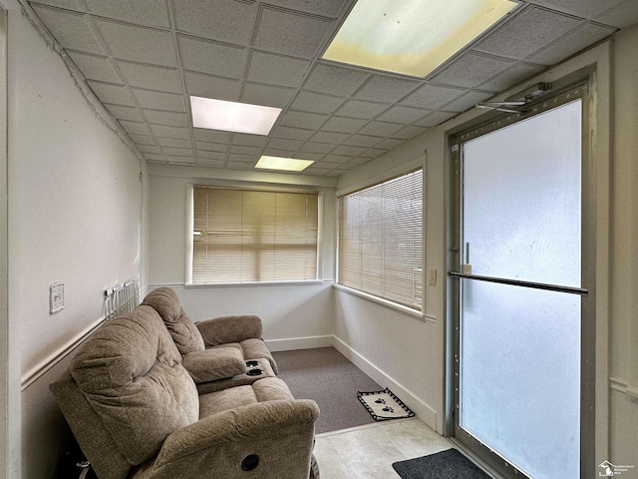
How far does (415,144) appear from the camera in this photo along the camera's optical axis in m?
2.80

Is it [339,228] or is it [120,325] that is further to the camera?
[339,228]

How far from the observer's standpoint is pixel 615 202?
1.42 m

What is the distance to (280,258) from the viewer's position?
439 cm

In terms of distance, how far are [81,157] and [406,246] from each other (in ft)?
8.24

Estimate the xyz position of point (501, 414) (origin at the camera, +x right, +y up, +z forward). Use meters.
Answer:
(1.16, -1.11, 2.04)

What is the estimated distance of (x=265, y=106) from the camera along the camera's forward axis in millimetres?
2109

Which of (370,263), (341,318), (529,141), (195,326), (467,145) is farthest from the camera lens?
(341,318)

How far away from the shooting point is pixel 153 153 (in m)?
3.29

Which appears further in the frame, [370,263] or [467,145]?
[370,263]

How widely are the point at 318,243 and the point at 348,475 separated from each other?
2.90 meters

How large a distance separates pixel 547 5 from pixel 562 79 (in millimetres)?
547

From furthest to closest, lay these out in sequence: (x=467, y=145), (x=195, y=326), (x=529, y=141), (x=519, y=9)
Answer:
(x=195, y=326) > (x=467, y=145) > (x=529, y=141) > (x=519, y=9)

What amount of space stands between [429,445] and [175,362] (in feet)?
6.07

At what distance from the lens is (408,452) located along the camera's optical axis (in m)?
2.24

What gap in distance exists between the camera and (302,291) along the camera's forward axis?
445 centimetres

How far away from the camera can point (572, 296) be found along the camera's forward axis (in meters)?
1.62

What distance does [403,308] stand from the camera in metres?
2.96

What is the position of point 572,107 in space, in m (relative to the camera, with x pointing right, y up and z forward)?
(1.29, 0.67, 1.64)

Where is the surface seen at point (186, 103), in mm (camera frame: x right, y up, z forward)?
(-839, 864, 2045)

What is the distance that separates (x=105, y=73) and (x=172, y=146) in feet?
4.42

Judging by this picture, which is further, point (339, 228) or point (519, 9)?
point (339, 228)

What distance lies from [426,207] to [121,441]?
2415mm
